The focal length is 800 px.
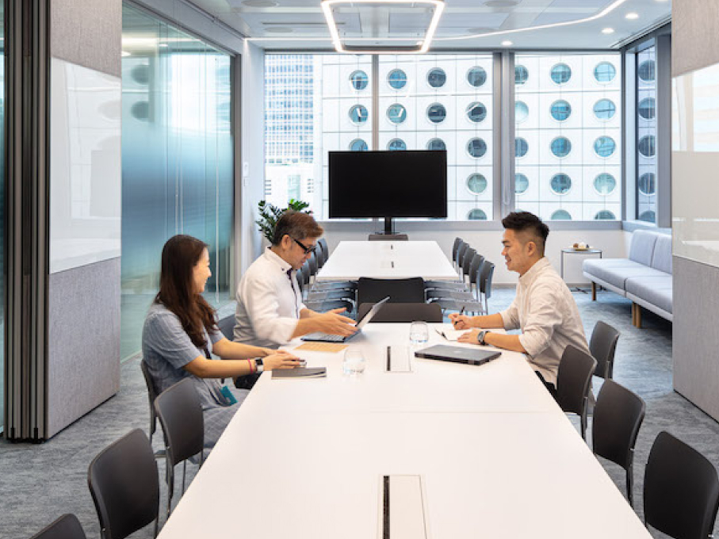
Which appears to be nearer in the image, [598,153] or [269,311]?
[269,311]

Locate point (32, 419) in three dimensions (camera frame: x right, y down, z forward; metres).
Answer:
(-1.92, 0.88, 4.73)

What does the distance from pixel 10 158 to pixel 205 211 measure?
445 cm

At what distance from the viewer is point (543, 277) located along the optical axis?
12.7 feet

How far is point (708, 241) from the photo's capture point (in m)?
5.18

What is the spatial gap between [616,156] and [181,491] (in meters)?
9.72

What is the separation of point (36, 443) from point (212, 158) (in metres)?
5.17

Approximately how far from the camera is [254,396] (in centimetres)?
290

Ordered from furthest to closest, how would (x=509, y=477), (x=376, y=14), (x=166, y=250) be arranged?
1. (x=376, y=14)
2. (x=166, y=250)
3. (x=509, y=477)

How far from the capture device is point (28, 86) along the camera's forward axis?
465cm

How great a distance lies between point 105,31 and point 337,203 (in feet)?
18.7

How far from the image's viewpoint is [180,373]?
11.5 ft

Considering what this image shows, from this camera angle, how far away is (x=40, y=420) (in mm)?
4739

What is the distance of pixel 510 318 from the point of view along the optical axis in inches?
169

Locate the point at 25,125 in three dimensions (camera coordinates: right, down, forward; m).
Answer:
(-1.94, -0.83, 4.68)

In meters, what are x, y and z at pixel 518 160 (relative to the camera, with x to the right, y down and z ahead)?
(2.37, -1.62, 11.95)

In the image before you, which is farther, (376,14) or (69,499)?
(376,14)

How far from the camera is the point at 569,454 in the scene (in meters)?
2.23

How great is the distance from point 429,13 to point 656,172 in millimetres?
5415

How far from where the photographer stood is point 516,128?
39.0 ft

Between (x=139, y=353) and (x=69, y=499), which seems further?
(x=139, y=353)

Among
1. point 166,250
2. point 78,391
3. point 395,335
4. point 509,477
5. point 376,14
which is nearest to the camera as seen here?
point 509,477

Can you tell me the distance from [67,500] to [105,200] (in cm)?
236
